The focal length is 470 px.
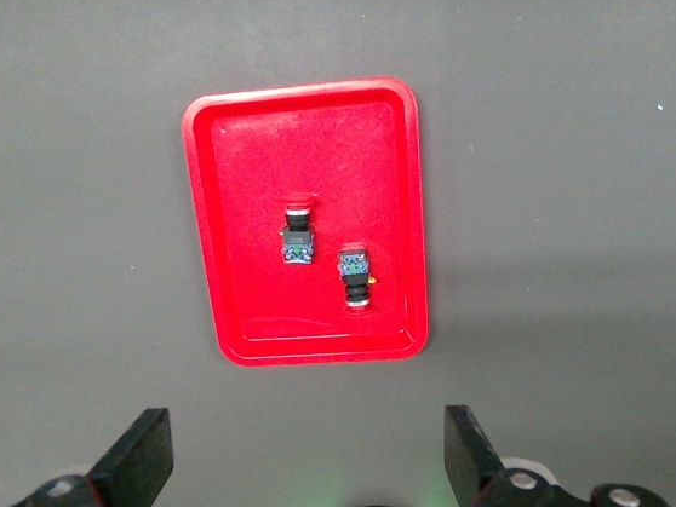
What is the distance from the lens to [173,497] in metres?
0.697

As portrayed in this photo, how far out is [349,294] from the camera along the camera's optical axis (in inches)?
22.33

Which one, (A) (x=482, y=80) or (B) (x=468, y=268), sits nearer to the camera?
(A) (x=482, y=80)

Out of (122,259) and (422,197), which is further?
(122,259)

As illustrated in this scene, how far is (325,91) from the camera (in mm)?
521

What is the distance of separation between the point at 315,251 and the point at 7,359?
473 millimetres

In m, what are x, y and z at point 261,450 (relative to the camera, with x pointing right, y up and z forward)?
(-0.109, -0.282, 0.663)

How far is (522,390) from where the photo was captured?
60.7 cm

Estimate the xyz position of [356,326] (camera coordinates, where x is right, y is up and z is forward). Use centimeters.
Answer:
(2.4, -9.4, 60.6)

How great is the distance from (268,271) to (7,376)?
42.1cm

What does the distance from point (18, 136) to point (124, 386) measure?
355 millimetres

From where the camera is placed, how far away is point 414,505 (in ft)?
2.183

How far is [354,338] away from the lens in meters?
0.607

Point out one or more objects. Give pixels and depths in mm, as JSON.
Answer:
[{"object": "red tray", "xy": [221, 268], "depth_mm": 591}]

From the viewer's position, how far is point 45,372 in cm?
66.0

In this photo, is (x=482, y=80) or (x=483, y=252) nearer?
(x=482, y=80)

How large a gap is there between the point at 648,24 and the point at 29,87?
70.4 centimetres

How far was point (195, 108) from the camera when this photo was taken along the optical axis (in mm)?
533
